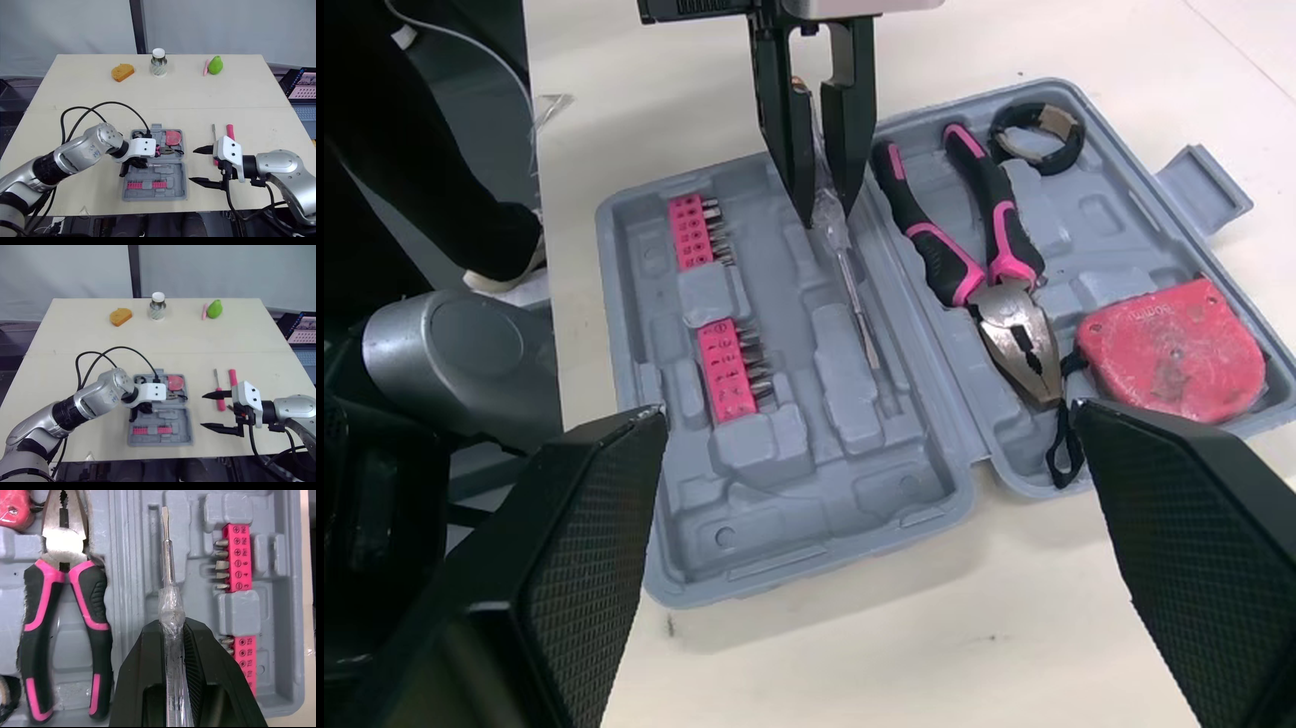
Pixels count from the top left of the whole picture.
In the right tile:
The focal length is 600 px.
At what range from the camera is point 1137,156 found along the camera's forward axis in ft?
0.890

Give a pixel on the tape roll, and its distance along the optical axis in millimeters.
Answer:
(1037, 125), 304 millimeters

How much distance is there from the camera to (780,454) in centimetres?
22.8

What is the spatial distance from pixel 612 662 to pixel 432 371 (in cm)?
33.3

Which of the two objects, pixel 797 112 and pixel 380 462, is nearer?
pixel 797 112

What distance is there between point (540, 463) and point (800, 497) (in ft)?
0.525

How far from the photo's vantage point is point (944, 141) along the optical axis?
0.299 metres

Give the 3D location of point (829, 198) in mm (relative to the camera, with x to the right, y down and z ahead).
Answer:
(8, -67, 240)

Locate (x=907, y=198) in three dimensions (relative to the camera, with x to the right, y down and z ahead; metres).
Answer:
(0.046, -0.078, 0.278)

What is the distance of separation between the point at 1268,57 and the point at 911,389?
301 millimetres

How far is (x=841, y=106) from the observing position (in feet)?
0.715

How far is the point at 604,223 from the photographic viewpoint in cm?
29.0

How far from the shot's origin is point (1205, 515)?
0.067 meters

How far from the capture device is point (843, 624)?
0.204m

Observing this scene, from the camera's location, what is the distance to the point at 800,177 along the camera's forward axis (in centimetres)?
22.6

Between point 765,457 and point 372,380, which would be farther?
point 372,380

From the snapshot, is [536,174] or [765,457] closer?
[765,457]

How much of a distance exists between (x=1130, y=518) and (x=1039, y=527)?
0.455 feet
